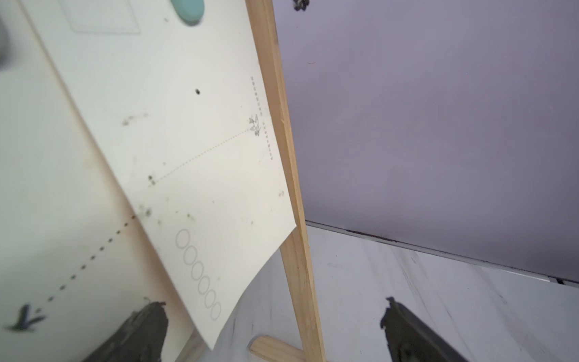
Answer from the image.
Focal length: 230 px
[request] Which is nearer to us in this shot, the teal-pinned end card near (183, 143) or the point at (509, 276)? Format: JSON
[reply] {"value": "teal-pinned end card near (183, 143)"}
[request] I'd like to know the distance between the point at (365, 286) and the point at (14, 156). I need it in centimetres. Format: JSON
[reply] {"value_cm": 50.8}
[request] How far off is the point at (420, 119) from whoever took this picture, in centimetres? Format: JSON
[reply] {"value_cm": 47.0}
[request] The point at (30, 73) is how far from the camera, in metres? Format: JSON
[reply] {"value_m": 0.059}
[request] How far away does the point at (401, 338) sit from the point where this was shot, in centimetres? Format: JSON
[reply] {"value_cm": 8.5}
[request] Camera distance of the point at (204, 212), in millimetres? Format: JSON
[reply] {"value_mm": 109}
